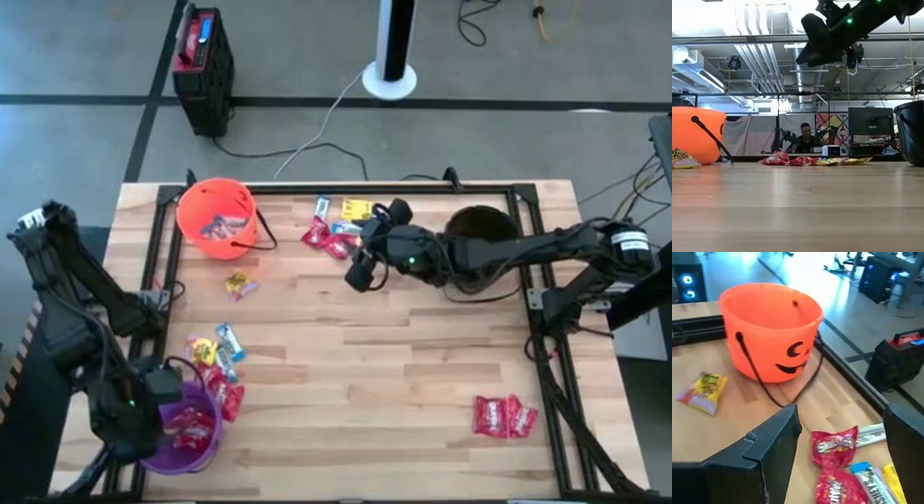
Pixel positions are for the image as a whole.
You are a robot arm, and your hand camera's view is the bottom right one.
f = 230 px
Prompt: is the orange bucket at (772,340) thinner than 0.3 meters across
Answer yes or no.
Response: Yes.

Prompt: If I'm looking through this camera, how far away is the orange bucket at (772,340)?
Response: 0.338 meters.

